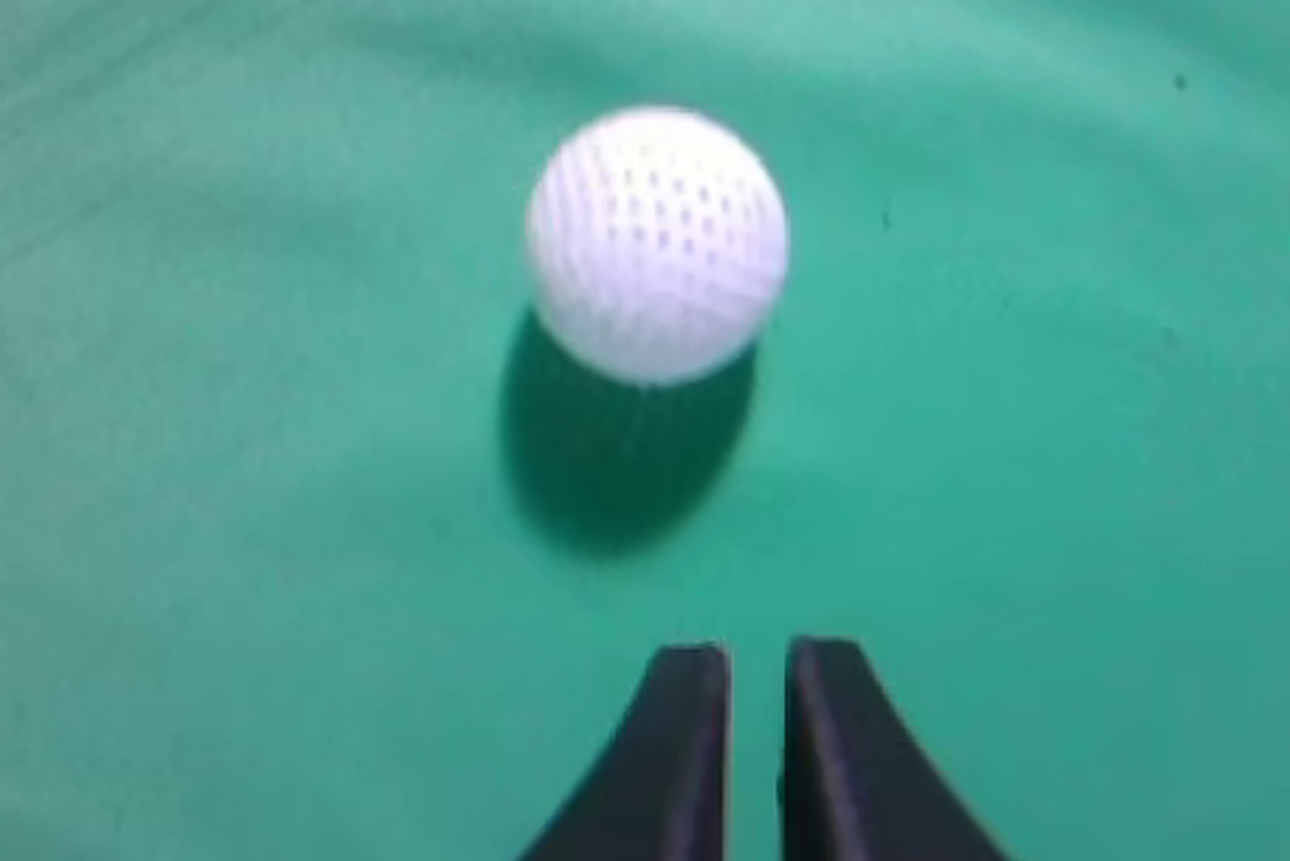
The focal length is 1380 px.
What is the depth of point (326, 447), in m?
0.230
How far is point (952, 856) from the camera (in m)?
0.084
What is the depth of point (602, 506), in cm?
22.9
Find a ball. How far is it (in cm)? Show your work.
Location: (653, 244)
Opposite edges: (657, 108), (657, 385)
Size in the image = 385 - 108 = 277 px
Physical size ~ 4.0 cm
Depth = focal length * physical size / size in the image = 1380 * 4.0 / 277 = 19.9 cm
